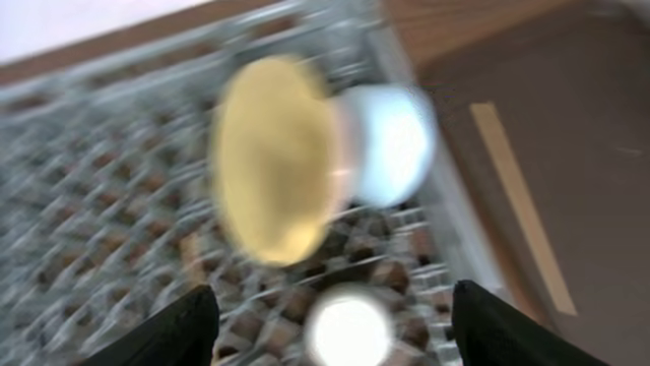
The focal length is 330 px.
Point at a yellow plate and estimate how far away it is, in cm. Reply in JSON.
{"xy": [271, 153], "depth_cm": 26.2}
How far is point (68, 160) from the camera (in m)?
0.391
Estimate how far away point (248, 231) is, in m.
0.288
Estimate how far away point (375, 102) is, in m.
0.274
